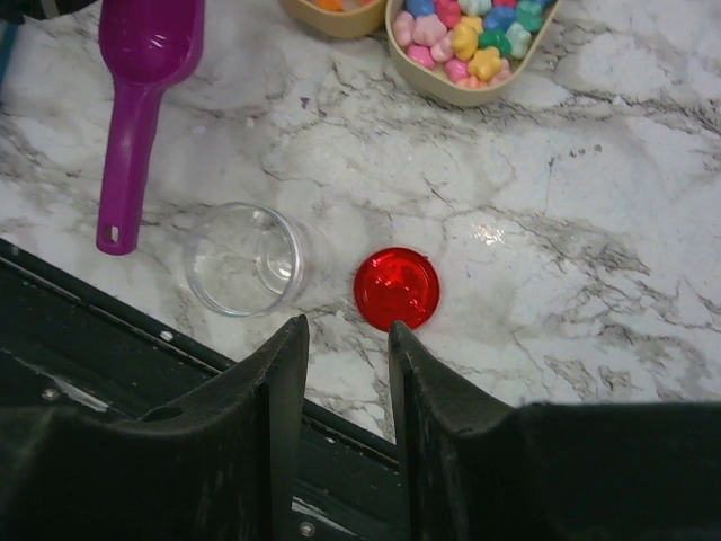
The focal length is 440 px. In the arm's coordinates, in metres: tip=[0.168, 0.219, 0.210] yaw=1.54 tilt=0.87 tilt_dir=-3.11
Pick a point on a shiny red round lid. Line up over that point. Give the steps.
Shiny red round lid: pixel (397, 287)
Spot straight below the gripper: (377, 299)
Error right in the picture ≈ 0.016 m
Error up in the picture ≈ 0.007 m
Picture right, in the arm's axes = (cos(yaw), sin(yaw)) = (cos(1.54), sin(1.54)) = (0.031, 1.000)
Picture up, in the arm's axes = (-sin(yaw), cos(yaw)) = (-1.000, 0.031)
Move = error right × picture right + error up × picture up = 0.016 × (0.031, 1.000) + 0.007 × (-1.000, 0.031) = (-0.007, 0.016) m
New position = tip + move = (0.168, 0.219) + (-0.007, 0.016) = (0.161, 0.235) m
Distance to move = √((-0.007)² + 0.016²) = 0.017 m
Lined up before the move (within 0.02 m)? 0.017 < 0.02, so yes
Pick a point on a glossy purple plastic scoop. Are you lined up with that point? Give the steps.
Glossy purple plastic scoop: pixel (151, 38)
Spot straight below the gripper: (377, 299)
Error right in the picture ≈ -0.126 m
Error up in the picture ≈ 0.162 m
Picture right, in the arm's axes = (cos(yaw), sin(yaw)) = (cos(1.54), sin(1.54)) = (0.031, 1.000)
Picture up, in the arm's axes = (-sin(yaw), cos(yaw)) = (-1.000, 0.031)
Move = error right × picture right + error up × picture up = -0.126 × (0.031, 1.000) + 0.162 × (-1.000, 0.031) = (-0.166, -0.121) m
New position = tip + move = (0.168, 0.219) + (-0.166, -0.121) = (0.002, 0.098) m
Distance to move = √((-0.166)² + (-0.121)²) = 0.205 m
Lined up (within 0.02 m)? 0.205 ≥ 0.02, so no
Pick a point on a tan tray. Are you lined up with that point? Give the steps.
Tan tray: pixel (432, 83)
Spot straight below the gripper: (377, 299)
Error right in the picture ≈ 0.043 m
Error up in the picture ≈ 0.150 m
Picture right, in the arm's axes = (cos(yaw), sin(yaw)) = (cos(1.54), sin(1.54)) = (0.031, 1.000)
Picture up, in the arm's axes = (-sin(yaw), cos(yaw)) = (-1.000, 0.031)
Move = error right × picture right + error up × picture up = 0.043 × (0.031, 1.000) + 0.150 × (-1.000, 0.031) = (-0.149, 0.048) m
New position = tip + move = (0.168, 0.219) + (-0.149, 0.048) = (0.019, 0.267) m
Distance to move = √((-0.149)² + 0.048²) = 0.157 m
Lined up (within 0.02 m)? 0.157 ≥ 0.02, so no
